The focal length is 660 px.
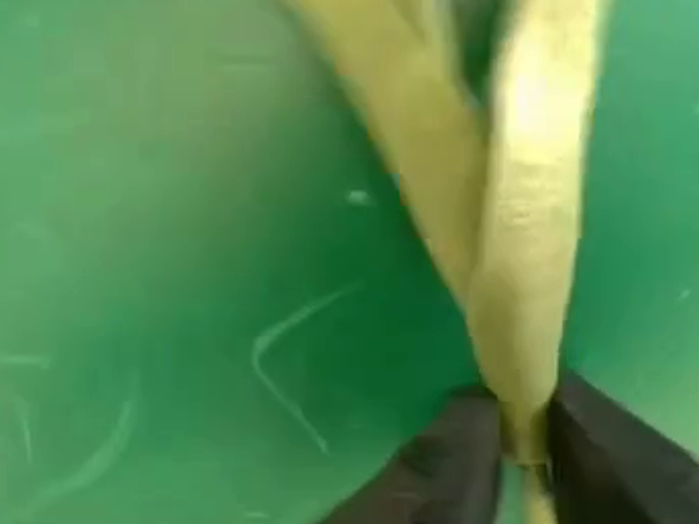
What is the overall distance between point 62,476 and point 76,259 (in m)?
0.03

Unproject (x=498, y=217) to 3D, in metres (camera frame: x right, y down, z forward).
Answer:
(0.021, -0.006, 0.091)

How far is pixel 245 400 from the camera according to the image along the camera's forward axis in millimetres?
100

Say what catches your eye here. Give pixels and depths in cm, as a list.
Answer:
- stem (518, 321): 9.4 cm

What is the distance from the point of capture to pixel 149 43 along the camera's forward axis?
9.1cm

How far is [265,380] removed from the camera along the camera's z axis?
10.0cm

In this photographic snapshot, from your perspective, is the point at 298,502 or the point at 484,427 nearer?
the point at 484,427

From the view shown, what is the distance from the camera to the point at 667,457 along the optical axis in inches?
2.67

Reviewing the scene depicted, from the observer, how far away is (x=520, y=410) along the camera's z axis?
0.09 meters

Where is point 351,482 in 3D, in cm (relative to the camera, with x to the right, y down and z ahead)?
(0.0, 3.4, 10.2)

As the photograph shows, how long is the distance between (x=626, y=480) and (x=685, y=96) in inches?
2.20

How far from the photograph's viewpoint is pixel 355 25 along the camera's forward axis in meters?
0.09

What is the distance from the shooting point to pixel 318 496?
103mm

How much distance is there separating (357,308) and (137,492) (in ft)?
0.14

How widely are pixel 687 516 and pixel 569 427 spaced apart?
0.080 ft

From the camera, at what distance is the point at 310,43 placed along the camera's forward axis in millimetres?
90
